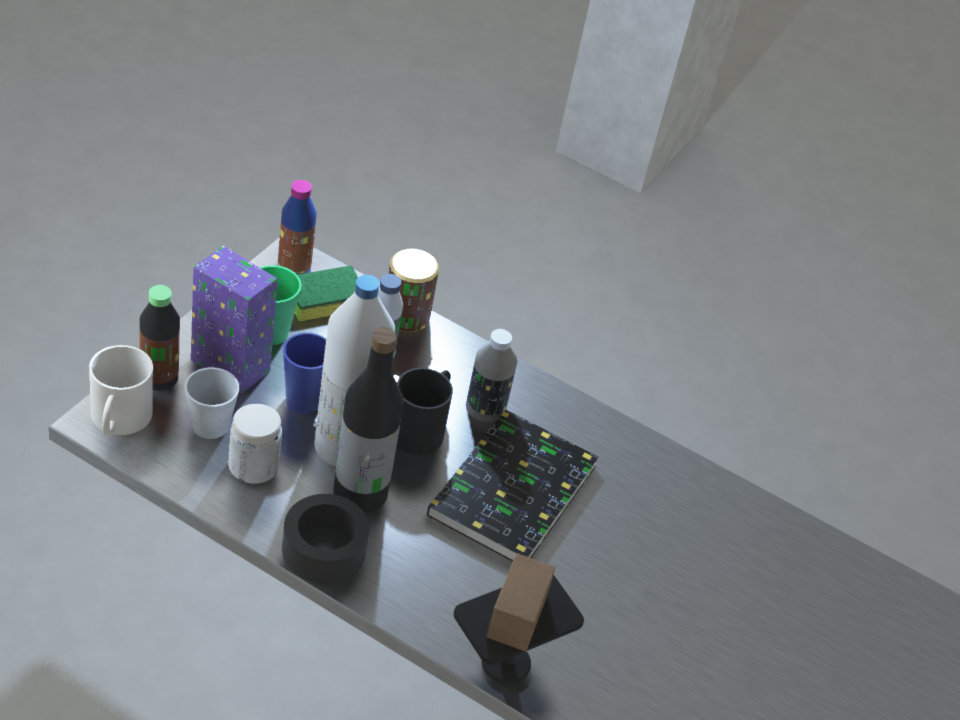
The book at (513, 487) — depth? about 2.20m
Checking: how far is the cup at (211, 401) from my camera right now? about 2.22m
Compute the depth of the jar at (255, 443) in camera coordinates. about 2.10m
